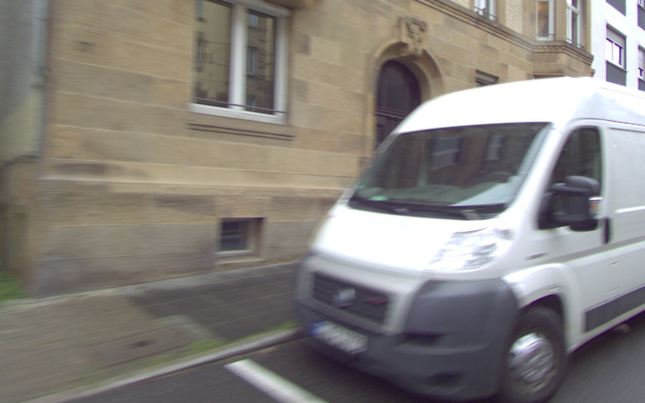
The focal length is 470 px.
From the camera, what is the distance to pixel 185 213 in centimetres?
657

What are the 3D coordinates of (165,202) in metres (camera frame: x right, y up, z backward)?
(-2.10, -0.01, -6.39)

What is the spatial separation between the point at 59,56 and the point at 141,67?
3.14 ft

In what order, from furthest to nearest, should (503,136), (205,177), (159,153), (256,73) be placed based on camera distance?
(256,73)
(205,177)
(159,153)
(503,136)

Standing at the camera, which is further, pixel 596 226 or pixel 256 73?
pixel 256 73

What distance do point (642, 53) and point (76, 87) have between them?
68.8 feet

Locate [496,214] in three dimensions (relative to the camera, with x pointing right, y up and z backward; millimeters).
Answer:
(1181, -80, -3181)

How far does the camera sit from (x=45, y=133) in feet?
19.1

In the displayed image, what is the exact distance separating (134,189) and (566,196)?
198 inches

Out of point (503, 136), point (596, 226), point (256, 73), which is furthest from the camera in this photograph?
point (256, 73)

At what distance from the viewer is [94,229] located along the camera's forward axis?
5.85 meters

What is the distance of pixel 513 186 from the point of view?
11.6ft

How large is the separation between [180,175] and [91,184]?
3.73 feet

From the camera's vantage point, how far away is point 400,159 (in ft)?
16.2

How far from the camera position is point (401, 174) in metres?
4.76

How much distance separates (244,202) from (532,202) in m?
4.73

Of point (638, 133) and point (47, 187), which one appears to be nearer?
point (638, 133)

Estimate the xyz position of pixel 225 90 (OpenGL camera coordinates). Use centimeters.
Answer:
(-252, 278, -1213)

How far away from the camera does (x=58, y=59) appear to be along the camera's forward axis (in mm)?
5568

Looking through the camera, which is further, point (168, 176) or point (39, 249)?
point (168, 176)

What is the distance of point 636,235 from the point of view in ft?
13.4

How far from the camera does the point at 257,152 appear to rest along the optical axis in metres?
7.31

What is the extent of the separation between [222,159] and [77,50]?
2.28 m
